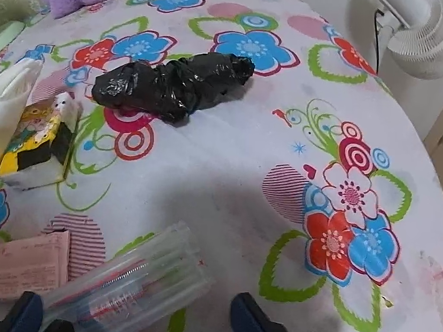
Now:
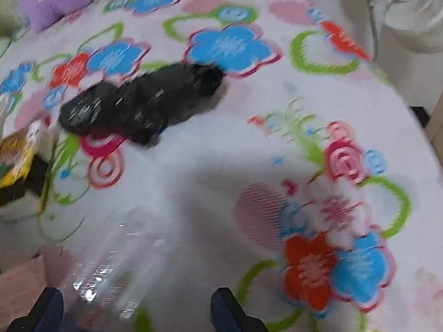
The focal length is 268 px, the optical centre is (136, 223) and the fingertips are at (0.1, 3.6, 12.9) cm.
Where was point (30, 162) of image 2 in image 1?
[56, 129]
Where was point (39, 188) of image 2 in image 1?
[63, 155]
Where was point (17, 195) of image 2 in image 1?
[40, 159]
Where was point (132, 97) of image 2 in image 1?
[169, 77]
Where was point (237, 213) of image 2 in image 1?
[264, 189]
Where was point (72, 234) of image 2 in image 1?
[95, 204]
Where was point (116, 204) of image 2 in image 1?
[144, 175]
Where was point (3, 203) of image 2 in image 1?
[22, 167]
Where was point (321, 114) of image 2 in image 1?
[335, 114]
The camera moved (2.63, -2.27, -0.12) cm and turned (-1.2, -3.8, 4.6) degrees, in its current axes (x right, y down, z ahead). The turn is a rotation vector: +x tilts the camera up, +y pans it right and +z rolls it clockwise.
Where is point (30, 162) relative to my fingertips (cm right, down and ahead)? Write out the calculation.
Match in image 1: (56, 129)
Lens distortion: large, but it mostly cancels out here
With the camera's turn undone = (56, 129) rotated by (1.2, 3.8, -4.6) degrees = (67, 130)
Disparity in x = 67 − 30 = 37 px
Pixels from centre = 67 − 136 = -69 px
Depth = (focal length × move right − pixels from centre × move ahead) ÷ disparity = (268 × 2.63 − (-69) × (-0.12)) ÷ 37 = (704.84 − 8.28) ÷ 37 = 696.56 ÷ 37 = 18.8 cm
Right of the camera ≈ -8.0 cm
Down from the camera ≈ -4.6 cm
Offset = (right, down, depth) − fingertips = (-8.0, -4.6, 18.8) − (0.1, 3.6, 12.9) = (-8.1, -8.2, 5.9) cm
If I closed now, would that point be between the fingertips? no
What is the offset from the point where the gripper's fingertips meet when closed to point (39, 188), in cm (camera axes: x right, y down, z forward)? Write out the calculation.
Match in image 1: (63, 155)
Lens distortion: small
With the camera's turn undone = (63, 155) rotated by (1.2, 3.8, -4.6) degrees = (76, 155)
Disparity in x = 76 − 39 = 37 px
Pixels from centre = 76 − 136 = -60 px
Depth = (focal length × move right − pixels from centre × move ahead) ÷ disparity = (268 × 2.63 − (-60) × (-0.12)) ÷ 37 = (704.84 − 7.2) ÷ 37 = 697.64 ÷ 37 = 18.9 cm
Right of the camera ≈ -7.2 cm
Down from the camera ≈ -2.7 cm
Offset = (right, down, depth) − fingertips = (-7.2, -2.7, 18.9) − (0.1, 3.6, 12.9) = (-7.3, -6.3, 6.0) cm
If I closed now, would that point be between the fingertips? no
